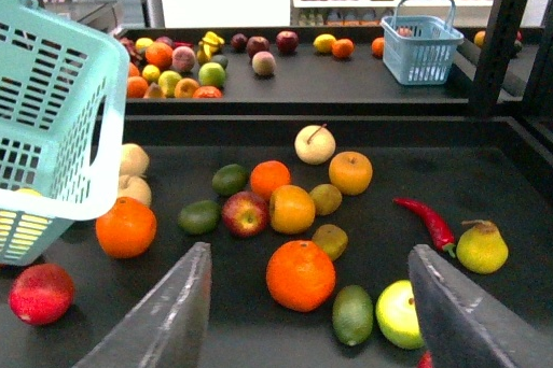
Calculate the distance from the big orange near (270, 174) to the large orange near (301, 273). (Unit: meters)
0.282 meters

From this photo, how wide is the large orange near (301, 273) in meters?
0.097 meters

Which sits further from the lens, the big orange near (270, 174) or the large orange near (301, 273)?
The big orange

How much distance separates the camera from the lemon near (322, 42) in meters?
1.774 meters

